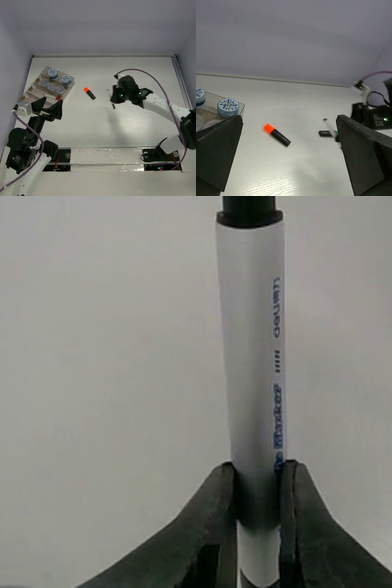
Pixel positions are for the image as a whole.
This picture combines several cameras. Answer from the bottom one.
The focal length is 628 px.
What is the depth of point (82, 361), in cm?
31.1
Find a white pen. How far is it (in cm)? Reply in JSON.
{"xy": [250, 329], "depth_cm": 12.0}
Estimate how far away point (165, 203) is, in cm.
28.4
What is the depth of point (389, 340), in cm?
25.4
